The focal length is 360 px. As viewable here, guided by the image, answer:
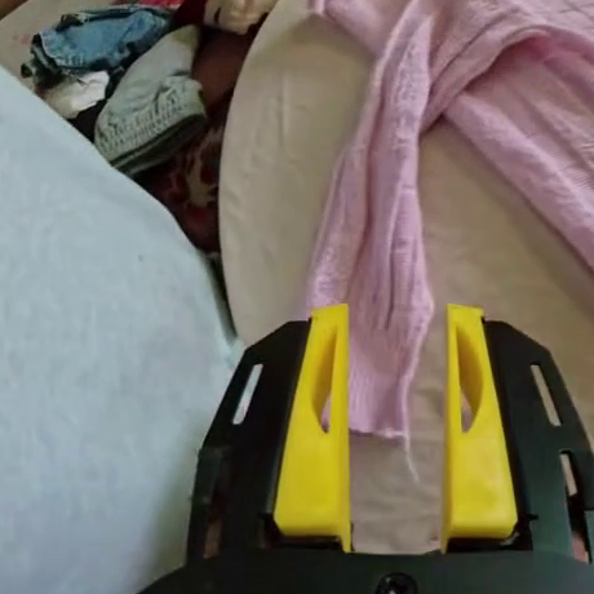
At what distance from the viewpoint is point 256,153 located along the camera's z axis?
0.304 meters

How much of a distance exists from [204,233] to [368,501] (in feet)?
1.109

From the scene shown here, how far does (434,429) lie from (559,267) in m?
0.116

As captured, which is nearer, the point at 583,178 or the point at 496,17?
the point at 583,178

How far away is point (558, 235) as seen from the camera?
166 mm

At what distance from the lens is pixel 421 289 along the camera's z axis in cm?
20.0

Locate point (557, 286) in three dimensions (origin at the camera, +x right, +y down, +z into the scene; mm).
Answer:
(139, -8, 162)

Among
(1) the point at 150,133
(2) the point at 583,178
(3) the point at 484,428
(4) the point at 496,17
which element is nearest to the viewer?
(3) the point at 484,428

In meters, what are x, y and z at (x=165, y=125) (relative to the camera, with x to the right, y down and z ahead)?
(-0.183, -0.223, 0.451)

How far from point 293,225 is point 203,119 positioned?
0.307m

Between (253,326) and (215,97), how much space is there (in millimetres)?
392

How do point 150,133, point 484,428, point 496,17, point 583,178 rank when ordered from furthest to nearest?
point 150,133
point 496,17
point 583,178
point 484,428

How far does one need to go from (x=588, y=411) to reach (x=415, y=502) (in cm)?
10.8

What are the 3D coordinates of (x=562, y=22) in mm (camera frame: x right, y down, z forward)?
(194, -230, 189)

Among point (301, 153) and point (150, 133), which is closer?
point (301, 153)

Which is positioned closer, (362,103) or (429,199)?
(429,199)

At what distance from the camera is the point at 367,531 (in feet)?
0.602

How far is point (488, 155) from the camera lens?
197 millimetres

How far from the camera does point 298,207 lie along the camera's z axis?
0.265 meters

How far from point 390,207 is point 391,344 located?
8.5 cm

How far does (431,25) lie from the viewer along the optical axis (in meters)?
0.241

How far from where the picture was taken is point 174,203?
0.468m

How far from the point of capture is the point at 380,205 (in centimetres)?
22.4
